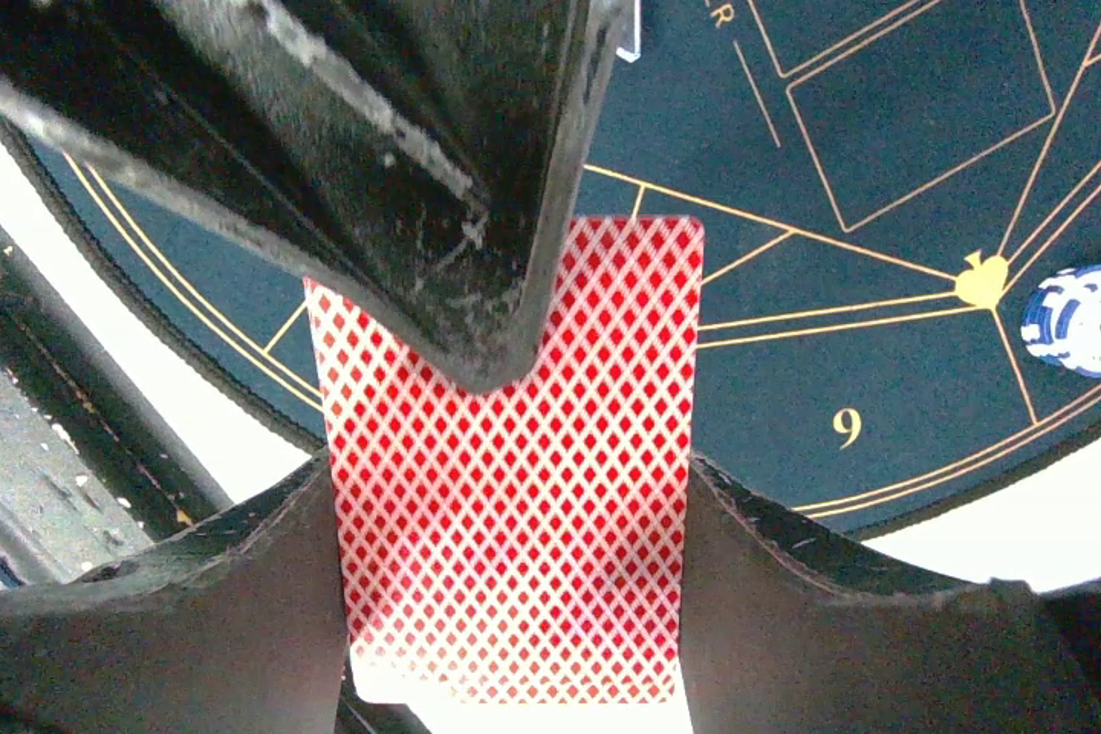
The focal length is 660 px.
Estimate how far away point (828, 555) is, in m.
0.079
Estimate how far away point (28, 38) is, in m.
0.057
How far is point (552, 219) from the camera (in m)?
0.080
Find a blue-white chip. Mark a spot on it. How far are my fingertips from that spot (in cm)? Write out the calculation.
Where the fingertips would meet: pixel (510, 447), depth ≈ 14.9 cm
Blue-white chip: pixel (1091, 318), depth ≈ 25.4 cm
Ahead = object depth - fingertip depth = 25.4 - 14.9 = 10.5 cm
Right of the fingertips ≈ 22.6 cm
Down from the fingertips ≈ -3.7 cm
Straight-line distance = √(ahead² + right² + down²) = √(10.5² + 22.6² + (-3.7)²) = 25.2 cm
